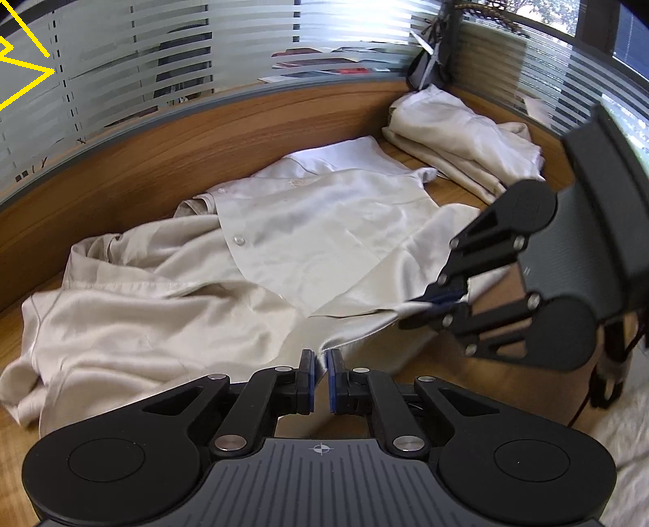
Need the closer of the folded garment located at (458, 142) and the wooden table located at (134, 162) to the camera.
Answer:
The wooden table.
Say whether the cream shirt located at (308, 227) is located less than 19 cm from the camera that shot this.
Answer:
No.
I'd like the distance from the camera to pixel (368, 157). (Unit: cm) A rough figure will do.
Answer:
49 cm.
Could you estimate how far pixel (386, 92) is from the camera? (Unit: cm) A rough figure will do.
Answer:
50 cm.
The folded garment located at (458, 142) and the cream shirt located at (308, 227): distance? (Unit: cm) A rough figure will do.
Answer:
32 cm.
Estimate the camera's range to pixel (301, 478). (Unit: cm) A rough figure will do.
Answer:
5 cm.
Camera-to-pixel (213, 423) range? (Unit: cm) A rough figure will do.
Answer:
7 cm.
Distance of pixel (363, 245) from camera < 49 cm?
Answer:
Yes.
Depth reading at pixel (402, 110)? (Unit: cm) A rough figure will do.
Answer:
50 cm.
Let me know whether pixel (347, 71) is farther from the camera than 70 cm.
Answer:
No.
